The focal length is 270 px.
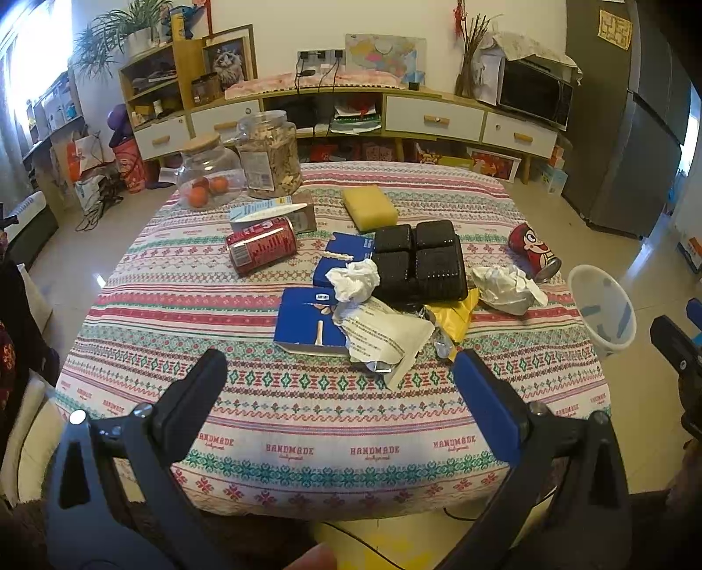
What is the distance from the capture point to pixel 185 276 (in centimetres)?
33.3

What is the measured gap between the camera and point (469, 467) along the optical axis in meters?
0.17

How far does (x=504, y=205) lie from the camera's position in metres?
0.46

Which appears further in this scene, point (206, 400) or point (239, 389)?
point (239, 389)

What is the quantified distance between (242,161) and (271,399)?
381 millimetres

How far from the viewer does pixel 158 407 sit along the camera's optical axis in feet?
0.21

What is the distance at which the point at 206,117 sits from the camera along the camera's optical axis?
98.3cm

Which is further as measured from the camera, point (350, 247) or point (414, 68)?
point (414, 68)

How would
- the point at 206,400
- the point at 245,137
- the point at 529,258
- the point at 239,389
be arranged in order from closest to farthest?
the point at 206,400 < the point at 239,389 < the point at 529,258 < the point at 245,137

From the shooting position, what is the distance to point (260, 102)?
962 millimetres

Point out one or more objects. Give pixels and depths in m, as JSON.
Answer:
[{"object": "yellow wrapper", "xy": [454, 316], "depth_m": 0.264}, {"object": "black plastic tray", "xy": [419, 261], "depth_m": 0.276}, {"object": "low cabinet", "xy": [435, 119], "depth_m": 0.998}, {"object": "patterned tablecloth", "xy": [307, 421], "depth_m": 0.207}, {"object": "red soda can", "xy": [261, 246], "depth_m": 0.312}, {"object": "small carton", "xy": [274, 211], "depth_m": 0.345}]

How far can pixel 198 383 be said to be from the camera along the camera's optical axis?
0.08 metres

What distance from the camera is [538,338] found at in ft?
0.80

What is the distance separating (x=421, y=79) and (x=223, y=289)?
1387 mm

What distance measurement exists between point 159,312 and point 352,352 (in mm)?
250

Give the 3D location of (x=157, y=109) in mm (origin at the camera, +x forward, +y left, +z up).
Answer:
(953, 937, 853)

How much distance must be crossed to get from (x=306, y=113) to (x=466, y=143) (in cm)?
78.0

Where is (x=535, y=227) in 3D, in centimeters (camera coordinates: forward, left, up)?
(93.0, -84.7, 20.9)
